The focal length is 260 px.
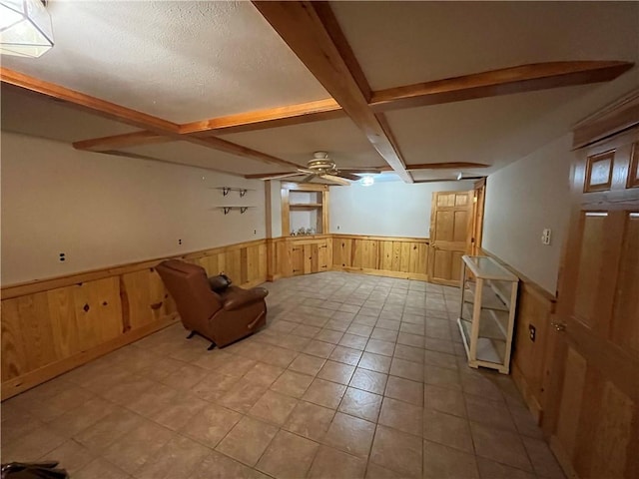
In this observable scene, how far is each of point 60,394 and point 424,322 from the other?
3.87 m

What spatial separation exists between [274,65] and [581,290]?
205 centimetres

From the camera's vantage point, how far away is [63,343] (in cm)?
244

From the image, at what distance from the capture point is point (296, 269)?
19.7 feet

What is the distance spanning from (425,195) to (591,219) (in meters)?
4.25

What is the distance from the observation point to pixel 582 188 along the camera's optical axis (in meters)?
1.55

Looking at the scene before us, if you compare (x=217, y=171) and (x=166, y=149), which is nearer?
(x=166, y=149)

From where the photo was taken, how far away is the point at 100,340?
273 centimetres

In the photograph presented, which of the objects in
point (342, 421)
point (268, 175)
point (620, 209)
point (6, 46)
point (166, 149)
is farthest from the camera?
point (268, 175)

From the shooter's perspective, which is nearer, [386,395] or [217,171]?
[386,395]

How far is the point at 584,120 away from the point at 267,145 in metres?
2.28

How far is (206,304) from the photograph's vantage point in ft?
8.77

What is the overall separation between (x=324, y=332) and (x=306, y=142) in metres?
2.25

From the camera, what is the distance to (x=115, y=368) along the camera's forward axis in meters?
2.51

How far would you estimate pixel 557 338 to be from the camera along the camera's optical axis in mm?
1715

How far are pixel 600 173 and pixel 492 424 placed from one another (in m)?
1.79

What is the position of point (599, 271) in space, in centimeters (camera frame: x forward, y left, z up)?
(137, -148, -17)

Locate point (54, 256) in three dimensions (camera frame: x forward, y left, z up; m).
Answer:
(2.42, 2.47, -0.16)

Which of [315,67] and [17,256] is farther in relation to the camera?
[17,256]

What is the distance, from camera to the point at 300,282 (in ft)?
17.8

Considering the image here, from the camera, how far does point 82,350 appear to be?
2.58m

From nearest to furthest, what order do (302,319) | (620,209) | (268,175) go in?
1. (620,209)
2. (302,319)
3. (268,175)

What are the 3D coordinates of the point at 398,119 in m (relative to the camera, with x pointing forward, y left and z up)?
(1.73, -0.53, 0.80)
